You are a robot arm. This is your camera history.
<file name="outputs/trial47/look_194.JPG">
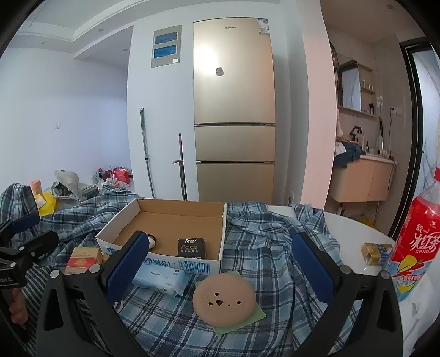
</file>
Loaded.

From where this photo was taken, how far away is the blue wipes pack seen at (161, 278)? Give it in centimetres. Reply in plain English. Close to 20.0cm.
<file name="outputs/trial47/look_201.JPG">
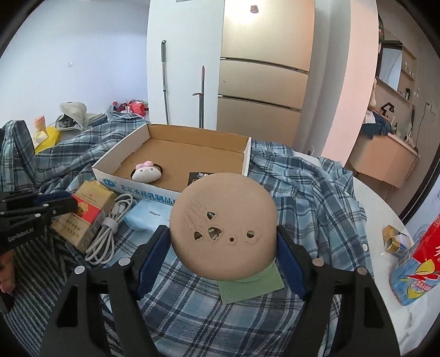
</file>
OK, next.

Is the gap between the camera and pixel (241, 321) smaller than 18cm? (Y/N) Y.
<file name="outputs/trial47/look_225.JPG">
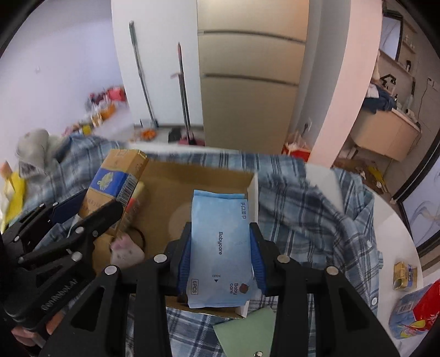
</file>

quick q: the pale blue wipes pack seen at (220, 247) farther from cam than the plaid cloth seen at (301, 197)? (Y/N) N.
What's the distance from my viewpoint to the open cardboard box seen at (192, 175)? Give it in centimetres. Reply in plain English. 24.9cm.
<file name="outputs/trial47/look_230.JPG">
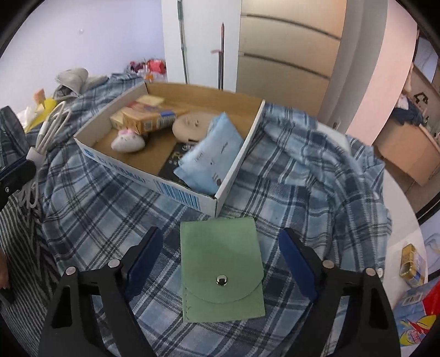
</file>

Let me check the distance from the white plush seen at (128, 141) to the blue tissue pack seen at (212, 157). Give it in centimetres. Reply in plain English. Around 12.6cm.
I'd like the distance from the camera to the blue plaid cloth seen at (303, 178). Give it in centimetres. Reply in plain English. It's 18.9cm away.
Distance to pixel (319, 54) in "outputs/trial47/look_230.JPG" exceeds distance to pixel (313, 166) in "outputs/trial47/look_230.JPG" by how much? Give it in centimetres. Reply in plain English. Roughly 34.4cm farther from the camera.
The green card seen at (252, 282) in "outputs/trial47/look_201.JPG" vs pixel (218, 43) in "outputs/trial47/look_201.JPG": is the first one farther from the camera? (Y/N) N.
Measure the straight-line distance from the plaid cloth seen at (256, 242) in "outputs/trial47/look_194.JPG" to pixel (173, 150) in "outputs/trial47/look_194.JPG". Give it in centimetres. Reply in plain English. Estimated: 150.7cm.
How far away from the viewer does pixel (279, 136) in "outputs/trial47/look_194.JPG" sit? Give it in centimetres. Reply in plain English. Somewhere near 148.7cm.
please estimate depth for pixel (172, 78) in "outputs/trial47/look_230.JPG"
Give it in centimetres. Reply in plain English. I'd say 153.6cm.
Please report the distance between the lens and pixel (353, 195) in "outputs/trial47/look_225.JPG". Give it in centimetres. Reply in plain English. 24.0cm from the camera.
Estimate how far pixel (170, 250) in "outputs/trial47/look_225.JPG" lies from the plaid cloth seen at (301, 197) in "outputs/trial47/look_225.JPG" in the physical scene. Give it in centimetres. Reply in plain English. It comes to 21.5cm.
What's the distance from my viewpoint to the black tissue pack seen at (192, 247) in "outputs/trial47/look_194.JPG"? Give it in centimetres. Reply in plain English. Looks like 27.6cm.
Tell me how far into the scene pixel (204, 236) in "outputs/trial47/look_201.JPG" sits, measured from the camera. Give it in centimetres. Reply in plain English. About 10.7cm from the camera.
